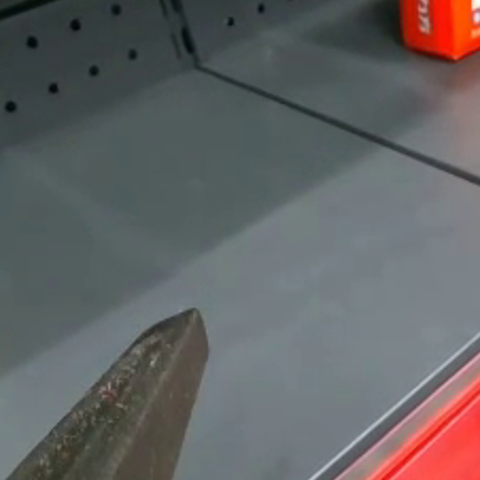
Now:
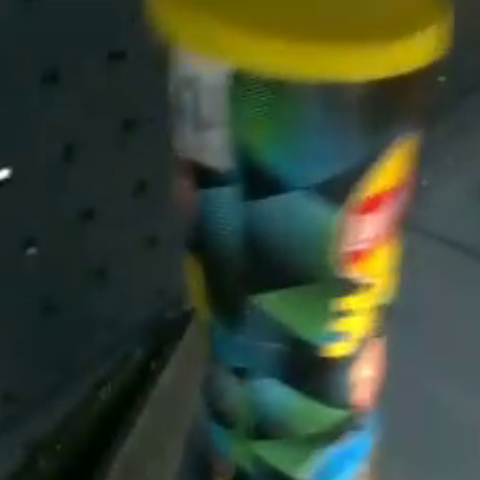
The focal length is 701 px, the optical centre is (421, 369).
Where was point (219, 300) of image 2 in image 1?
out of view
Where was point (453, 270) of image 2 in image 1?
[218, 99]
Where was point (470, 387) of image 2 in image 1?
[140, 195]
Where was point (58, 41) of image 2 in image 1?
out of view
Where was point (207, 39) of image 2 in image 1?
out of view
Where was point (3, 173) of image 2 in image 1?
out of view
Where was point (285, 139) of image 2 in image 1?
out of view
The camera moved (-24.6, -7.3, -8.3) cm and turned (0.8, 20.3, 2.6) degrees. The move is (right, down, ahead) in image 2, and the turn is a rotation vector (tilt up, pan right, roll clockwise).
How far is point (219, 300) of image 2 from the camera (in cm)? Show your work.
Match in image 1: out of view, so can't triangulate
Estimated depth ≈ 20.2 cm
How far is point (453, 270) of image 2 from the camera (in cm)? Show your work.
Match in image 1: (218, 99)
Lens distortion: small
Corrected for the turn = (218, 99) rotated by (-0.8, -20.3, -2.6) degrees = (-110, 76)
Shift in x = -110 - 453 = -563 px
Pixels from centre = -110 - 421 = -531 px
Depth = (focal length * move right - pixels from centre * move ahead) / shift = (701 * (-24.6) - (-531) * (-8.3)) / (-563) = (-17244.6 - 4407.3) / (-563) = -21651.9 / (-563) = 38.5 cm
